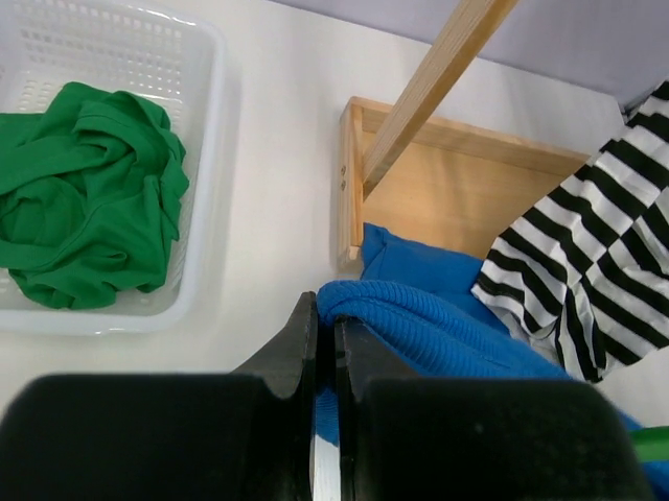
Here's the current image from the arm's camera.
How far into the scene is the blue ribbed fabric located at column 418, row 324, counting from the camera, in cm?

12.4

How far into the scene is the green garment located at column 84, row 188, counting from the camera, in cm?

39.6

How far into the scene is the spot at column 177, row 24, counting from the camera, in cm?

44.1

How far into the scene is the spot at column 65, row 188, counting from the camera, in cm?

39.1

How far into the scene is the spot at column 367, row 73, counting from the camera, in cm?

64.3

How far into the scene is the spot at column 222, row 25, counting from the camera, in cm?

58.7

